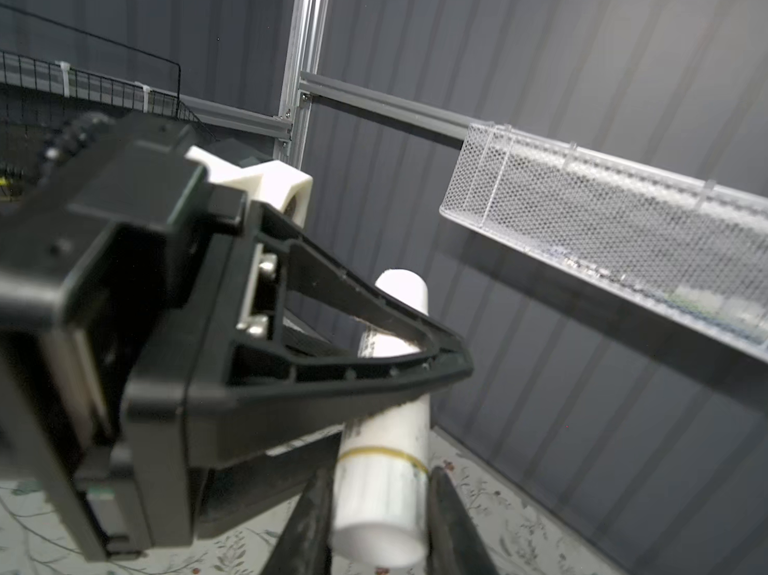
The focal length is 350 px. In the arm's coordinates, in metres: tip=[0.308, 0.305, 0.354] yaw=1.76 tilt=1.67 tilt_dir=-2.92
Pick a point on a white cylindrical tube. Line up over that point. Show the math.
White cylindrical tube: at (383, 474)
Where the gripper would land: (377, 486)
Offset right in the picture ~ -0.003 m
Offset up in the picture ~ -0.009 m, ignoring height (the point only appears above the landing spot because of the viewpoint)
Picture right, in the arm's axes = (cos(yaw), sin(yaw)) = (cos(1.76), sin(1.76)) = (-0.188, 0.982)
Picture up, in the arm's axes = (-sin(yaw), cos(yaw)) = (-0.982, -0.188)
Move = offset right * picture right + offset up * picture up = -0.003 * (-0.188, 0.982) + (-0.009) * (-0.982, -0.188) = (0.009, -0.001) m
New position = tip + move = (0.308, 0.305) + (0.009, -0.001) = (0.317, 0.304) m
Length of the move = sqrt(0.009**2 + (-0.001)**2) = 0.009 m
Already lined up (within 0.02 m)? 0.009 < 0.02, so yes
